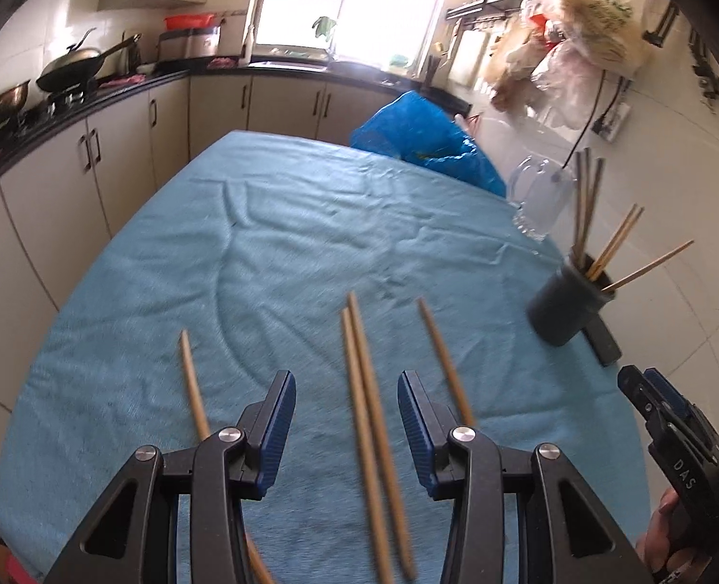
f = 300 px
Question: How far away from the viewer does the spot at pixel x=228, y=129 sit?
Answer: About 127.3 centimeters.

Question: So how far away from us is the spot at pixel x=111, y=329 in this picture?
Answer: 17.3 centimeters.

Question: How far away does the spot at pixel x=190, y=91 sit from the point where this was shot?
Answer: The spot at pixel x=190, y=91 sits about 107.5 centimeters away.

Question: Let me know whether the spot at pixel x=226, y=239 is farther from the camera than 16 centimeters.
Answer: Yes.

